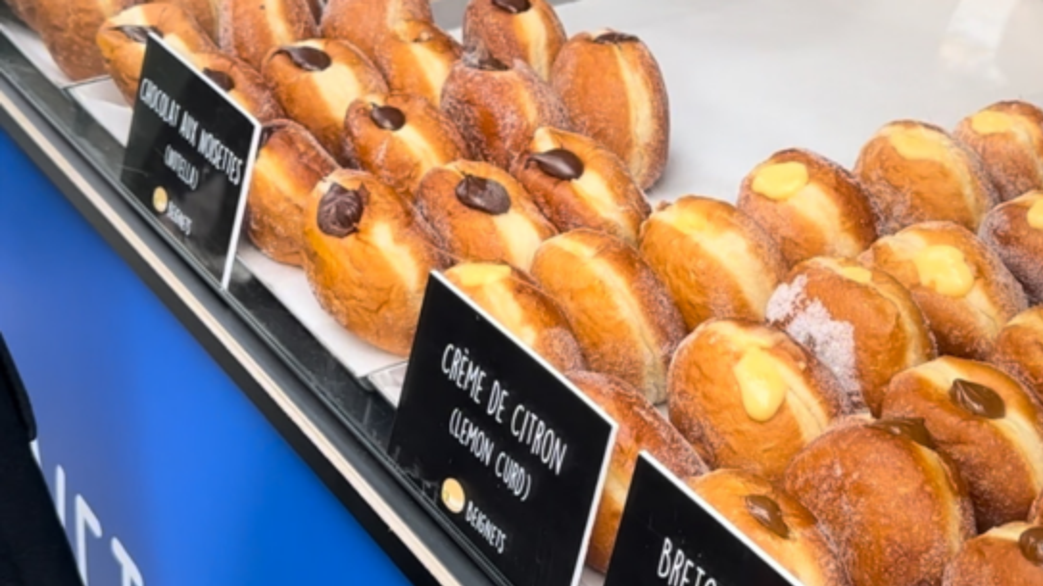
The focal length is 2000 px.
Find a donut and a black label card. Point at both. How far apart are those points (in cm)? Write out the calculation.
Donut: at (627, 452), depth: about 93.2 cm
Black label card: at (504, 450), depth: about 94.4 cm
Difference in the image plane: about 5.8 cm
Depth difference = 94.4 - 93.2 = 1.2 cm
Distance = sqrt(difference in the image plane^2 + depth difference^2) = sqrt(5.8^2 + 1.2^2) = 5.9 cm
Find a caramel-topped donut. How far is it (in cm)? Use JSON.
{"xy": [884, 506], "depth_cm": 87.2}
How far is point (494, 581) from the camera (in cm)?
96.0
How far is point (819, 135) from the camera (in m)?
1.289
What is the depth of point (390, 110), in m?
1.153
